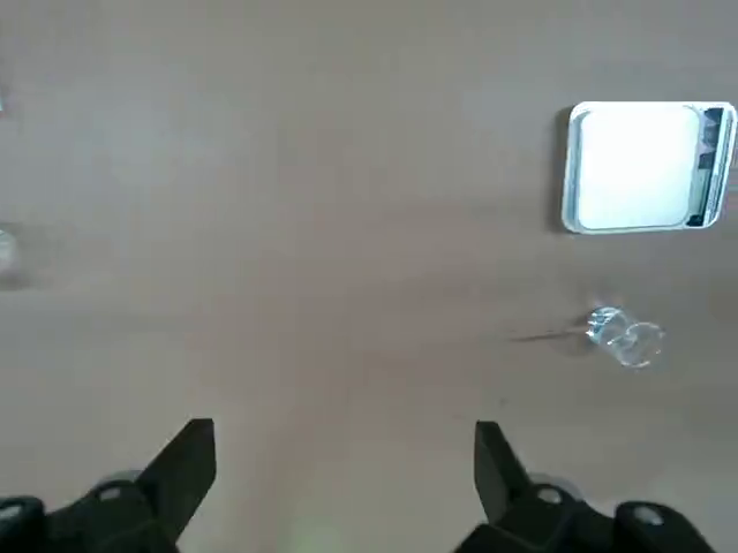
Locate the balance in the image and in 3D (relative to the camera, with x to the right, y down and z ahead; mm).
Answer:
(645, 167), at (317, -134, 513)

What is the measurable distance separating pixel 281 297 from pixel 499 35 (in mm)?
392

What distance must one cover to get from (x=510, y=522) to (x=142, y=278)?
53.6 centimetres

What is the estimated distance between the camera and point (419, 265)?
55.3 centimetres

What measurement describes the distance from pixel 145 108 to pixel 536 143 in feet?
1.460

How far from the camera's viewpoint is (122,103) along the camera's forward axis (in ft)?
1.576

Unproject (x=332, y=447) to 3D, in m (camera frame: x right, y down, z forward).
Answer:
(-0.052, 0.224, 0.607)

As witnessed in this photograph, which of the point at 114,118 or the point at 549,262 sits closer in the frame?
the point at 114,118

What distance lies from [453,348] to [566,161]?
0.267 meters

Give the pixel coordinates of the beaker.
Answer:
(623, 335)

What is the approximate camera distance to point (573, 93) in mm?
518

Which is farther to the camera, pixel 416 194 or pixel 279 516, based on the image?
pixel 279 516

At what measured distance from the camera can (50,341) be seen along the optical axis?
539mm

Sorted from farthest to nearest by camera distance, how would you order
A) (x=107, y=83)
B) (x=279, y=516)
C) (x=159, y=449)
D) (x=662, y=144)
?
1. (x=279, y=516)
2. (x=159, y=449)
3. (x=662, y=144)
4. (x=107, y=83)

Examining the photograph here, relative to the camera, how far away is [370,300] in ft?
1.835

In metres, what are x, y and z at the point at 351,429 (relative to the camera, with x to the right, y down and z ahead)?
(-0.027, 0.197, 0.602)

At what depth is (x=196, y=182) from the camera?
1.664ft

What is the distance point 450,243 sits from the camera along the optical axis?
55.0 centimetres

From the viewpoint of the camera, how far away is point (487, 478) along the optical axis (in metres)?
0.123
